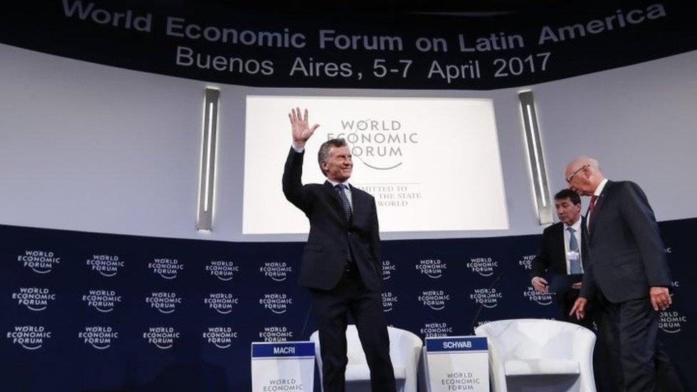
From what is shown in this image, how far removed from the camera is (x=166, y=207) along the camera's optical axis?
4992 mm

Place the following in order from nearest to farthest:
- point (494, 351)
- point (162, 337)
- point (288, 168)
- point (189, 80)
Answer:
1. point (288, 168)
2. point (494, 351)
3. point (162, 337)
4. point (189, 80)

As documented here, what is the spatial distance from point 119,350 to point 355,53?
3.41m

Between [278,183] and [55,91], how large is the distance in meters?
1.97

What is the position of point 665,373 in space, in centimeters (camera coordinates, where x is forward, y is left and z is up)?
(331, -173, -97)

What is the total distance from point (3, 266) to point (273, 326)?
1996 mm

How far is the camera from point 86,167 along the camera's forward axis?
15.9 ft

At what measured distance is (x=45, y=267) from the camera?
175 inches

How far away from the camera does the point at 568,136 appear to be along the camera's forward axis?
17.9 feet

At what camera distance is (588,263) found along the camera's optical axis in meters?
3.51

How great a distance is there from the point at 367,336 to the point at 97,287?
2475mm

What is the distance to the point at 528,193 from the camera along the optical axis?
5371mm

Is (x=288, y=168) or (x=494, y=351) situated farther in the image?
(x=494, y=351)

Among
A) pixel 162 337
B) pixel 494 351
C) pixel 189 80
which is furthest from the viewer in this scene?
pixel 189 80

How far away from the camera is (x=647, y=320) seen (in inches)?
123

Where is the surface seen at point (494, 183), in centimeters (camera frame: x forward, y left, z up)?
(539, -130, 11)

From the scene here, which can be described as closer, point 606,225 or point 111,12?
point 606,225

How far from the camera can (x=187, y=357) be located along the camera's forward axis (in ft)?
15.0

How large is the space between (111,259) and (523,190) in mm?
3491

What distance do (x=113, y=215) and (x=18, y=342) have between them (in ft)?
3.70

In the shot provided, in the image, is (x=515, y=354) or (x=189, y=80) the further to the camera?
(x=189, y=80)

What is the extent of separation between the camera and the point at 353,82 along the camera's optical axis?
5.77 meters

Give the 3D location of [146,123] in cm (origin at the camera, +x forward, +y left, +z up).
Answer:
(515, 172, 61)
